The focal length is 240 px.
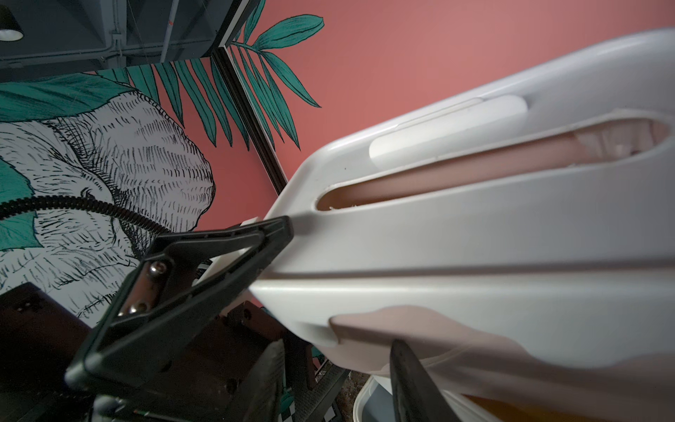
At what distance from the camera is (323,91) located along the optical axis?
50.5 centimetres

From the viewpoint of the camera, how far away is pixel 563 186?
0.083m

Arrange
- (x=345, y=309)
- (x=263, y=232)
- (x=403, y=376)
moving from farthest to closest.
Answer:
(x=263, y=232)
(x=345, y=309)
(x=403, y=376)

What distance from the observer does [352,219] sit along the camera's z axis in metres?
0.125

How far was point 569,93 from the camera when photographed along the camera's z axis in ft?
0.395

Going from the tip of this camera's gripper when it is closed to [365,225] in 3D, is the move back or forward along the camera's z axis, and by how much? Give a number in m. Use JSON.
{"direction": "forward", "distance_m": 0.022}

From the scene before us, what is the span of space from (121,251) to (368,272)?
63.0 cm

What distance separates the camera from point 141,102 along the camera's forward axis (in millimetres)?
532

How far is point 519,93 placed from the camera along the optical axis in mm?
142

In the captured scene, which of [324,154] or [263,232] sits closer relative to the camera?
[263,232]

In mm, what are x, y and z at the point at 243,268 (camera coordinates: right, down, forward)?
(-43, 22, 110)

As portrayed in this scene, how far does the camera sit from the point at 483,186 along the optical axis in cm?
9.8

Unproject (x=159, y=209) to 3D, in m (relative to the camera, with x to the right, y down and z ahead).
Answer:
(-0.409, -0.017, 0.552)

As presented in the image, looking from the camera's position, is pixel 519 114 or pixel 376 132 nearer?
pixel 519 114

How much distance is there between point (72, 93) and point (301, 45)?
457mm

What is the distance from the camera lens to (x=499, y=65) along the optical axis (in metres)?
0.304

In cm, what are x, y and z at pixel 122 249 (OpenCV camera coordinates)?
(-45.8, 6.5, 51.0)

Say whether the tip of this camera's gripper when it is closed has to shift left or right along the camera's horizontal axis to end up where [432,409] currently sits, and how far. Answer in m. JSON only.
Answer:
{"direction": "right", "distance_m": 0.025}

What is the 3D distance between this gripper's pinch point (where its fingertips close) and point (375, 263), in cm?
3.7

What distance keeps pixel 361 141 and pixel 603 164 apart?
0.460 feet

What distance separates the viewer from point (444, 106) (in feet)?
0.563

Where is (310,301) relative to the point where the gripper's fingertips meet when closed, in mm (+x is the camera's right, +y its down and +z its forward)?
(-12, -14, 16)

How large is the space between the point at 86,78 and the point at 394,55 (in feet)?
1.982

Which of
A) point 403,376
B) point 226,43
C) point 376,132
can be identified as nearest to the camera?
point 403,376

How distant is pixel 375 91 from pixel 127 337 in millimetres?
454

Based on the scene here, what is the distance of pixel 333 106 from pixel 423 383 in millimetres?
514

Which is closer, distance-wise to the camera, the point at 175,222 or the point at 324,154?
the point at 324,154
